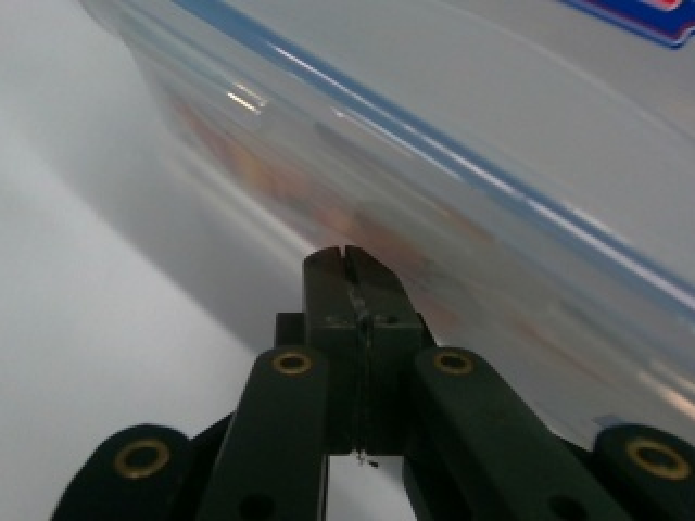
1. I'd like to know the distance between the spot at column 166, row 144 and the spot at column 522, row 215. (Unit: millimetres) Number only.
127
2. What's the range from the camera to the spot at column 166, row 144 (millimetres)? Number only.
166
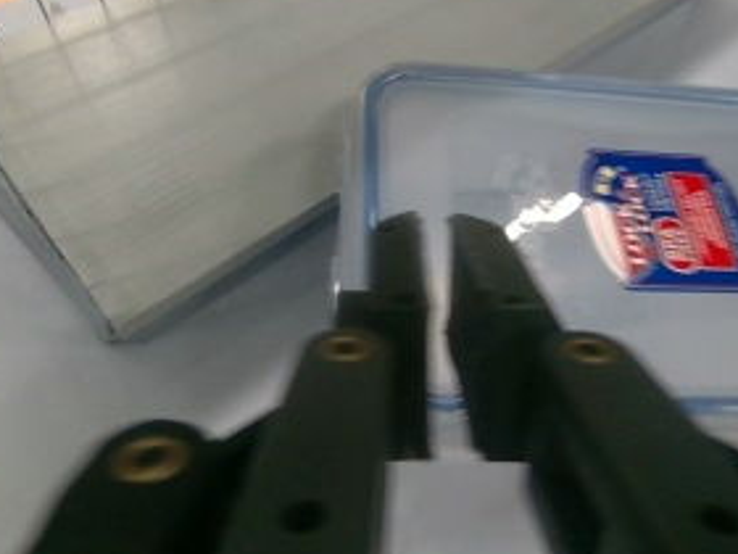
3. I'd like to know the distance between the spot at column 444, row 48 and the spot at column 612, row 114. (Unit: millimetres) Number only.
119
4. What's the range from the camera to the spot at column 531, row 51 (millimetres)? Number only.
289
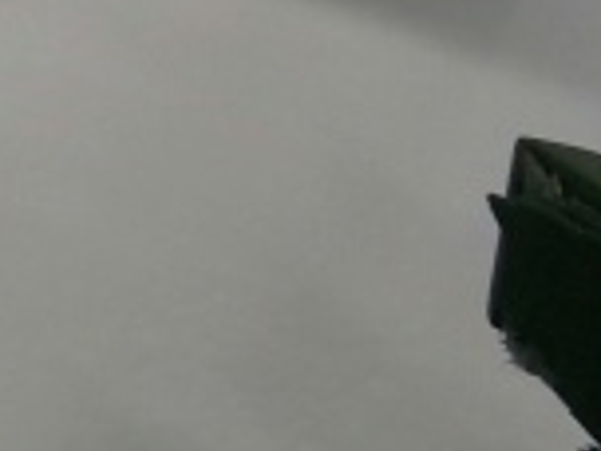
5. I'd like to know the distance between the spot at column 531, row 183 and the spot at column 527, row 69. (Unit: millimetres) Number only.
135
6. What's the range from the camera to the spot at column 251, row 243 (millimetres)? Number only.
194
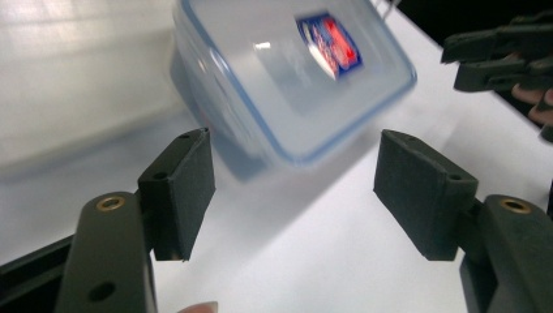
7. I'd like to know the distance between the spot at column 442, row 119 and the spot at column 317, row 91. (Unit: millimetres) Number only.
276
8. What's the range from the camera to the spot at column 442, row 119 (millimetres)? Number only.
375
